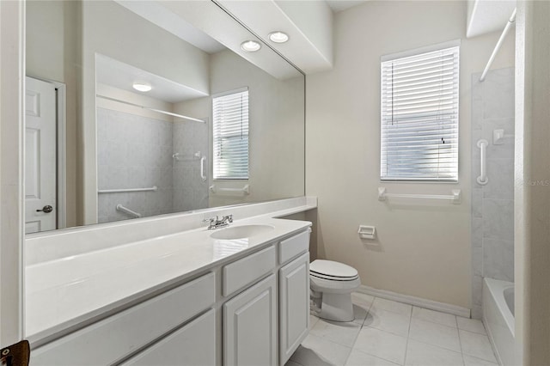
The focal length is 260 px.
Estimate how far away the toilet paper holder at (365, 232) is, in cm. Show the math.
Endpoints: (357, 232), (376, 232)
True size ≈ 18.3 cm
Size in pixels = 376 − 357 = 19 px
Distance from the camera = focal length × true size / size in pixels = 260 × 18.3 / 19 = 250.4 cm
